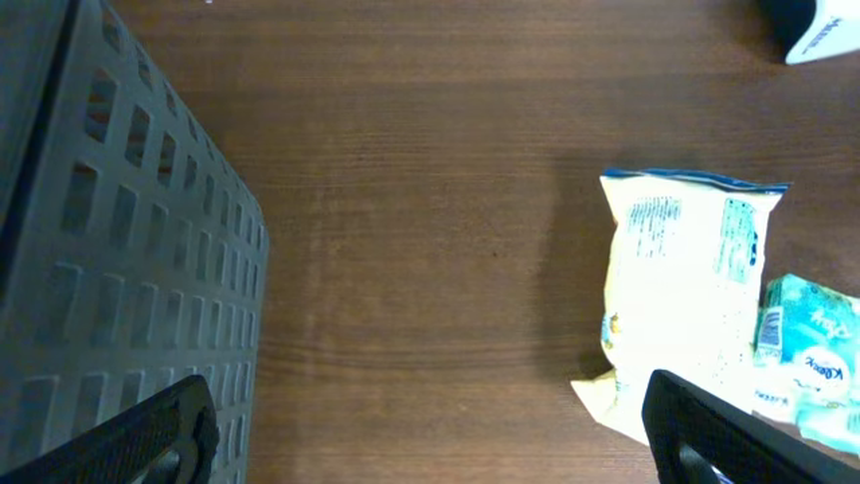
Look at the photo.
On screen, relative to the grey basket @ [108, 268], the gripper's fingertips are lower.
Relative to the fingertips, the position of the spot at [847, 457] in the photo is lower.
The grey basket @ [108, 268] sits 134 mm from the gripper's fingertips.
